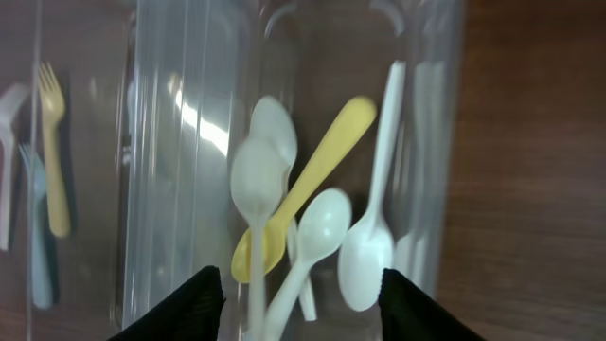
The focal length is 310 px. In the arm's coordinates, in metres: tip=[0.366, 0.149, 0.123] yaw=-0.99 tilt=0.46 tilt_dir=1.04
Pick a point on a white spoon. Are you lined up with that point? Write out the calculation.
White spoon: at (327, 216)
Where the gripper would land: (338, 218)
Offset right in the image ≈ -0.007 m
Offset up in the image ≈ 0.001 m
Image right, in the arm's axes = (cos(yaw), sin(yaw)) = (cos(-0.99), sin(-0.99)) = (0.549, -0.836)
Image up, in the arm's axes = (-sin(yaw), cos(yaw)) = (0.836, 0.549)
Move = offset right * image right + offset up * image up = -0.007 * (0.549, -0.836) + 0.001 * (0.836, 0.549) = (-0.003, 0.006) m
New position = tip + move = (0.366, 0.149) + (-0.003, 0.006) = (0.363, 0.155) m
Distance to move = sqrt((-0.003)^2 + 0.006^2) = 0.007 m
Lined up (within 0.02 m)? 0.007 < 0.02, so yes
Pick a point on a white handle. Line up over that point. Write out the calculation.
White handle: at (394, 89)
Where the gripper would land: (338, 218)
Offset right in the image ≈ 0.037 m
Offset up in the image ≈ 0.088 m
Image right, in the arm's axes = (cos(yaw), sin(yaw)) = (cos(-0.99), sin(-0.99)) = (0.549, -0.836)
Image up, in the arm's axes = (-sin(yaw), cos(yaw)) = (0.836, 0.549)
Move = offset right * image right + offset up * image up = 0.037 * (0.549, -0.836) + 0.088 * (0.836, 0.549) = (0.094, 0.017) m
New position = tip + move = (0.366, 0.149) + (0.094, 0.017) = (0.460, 0.166) m
Distance to move = sqrt(0.094^2 + 0.017^2) = 0.096 m
Lined up already (within 0.02 m)? 0.096 >= 0.02, so no
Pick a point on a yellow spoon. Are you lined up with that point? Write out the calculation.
Yellow spoon: at (356, 116)
Where the gripper would land: (338, 218)
Offset right in the image ≈ 0.012 m
Offset up in the image ≈ 0.069 m
Image right, in the arm's axes = (cos(yaw), sin(yaw)) = (cos(-0.99), sin(-0.99)) = (0.549, -0.836)
Image up, in the arm's axes = (-sin(yaw), cos(yaw)) = (0.836, 0.549)
Move = offset right * image right + offset up * image up = 0.012 * (0.549, -0.836) + 0.069 * (0.836, 0.549) = (0.064, 0.028) m
New position = tip + move = (0.366, 0.149) + (0.064, 0.028) = (0.430, 0.177) m
Distance to move = sqrt(0.064^2 + 0.028^2) = 0.070 m
Lined up (within 0.02 m)? 0.070 >= 0.02, so no
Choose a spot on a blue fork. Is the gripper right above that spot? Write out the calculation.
Blue fork: at (41, 270)
Where the gripper would land: (338, 218)
Offset right in the image ≈ -0.286 m
Offset up in the image ≈ -0.066 m
Image right, in the arm's axes = (cos(yaw), sin(yaw)) = (cos(-0.99), sin(-0.99)) = (0.549, -0.836)
Image up, in the arm's axes = (-sin(yaw), cos(yaw)) = (0.836, 0.549)
Move = offset right * image right + offset up * image up = -0.286 * (0.549, -0.836) + (-0.066) * (0.836, 0.549) = (-0.212, 0.203) m
New position = tip + move = (0.366, 0.149) + (-0.212, 0.203) = (0.154, 0.352) m
Distance to move = sqrt((-0.212)^2 + 0.203^2) = 0.294 m
Lined up (within 0.02 m)? 0.294 >= 0.02, so no
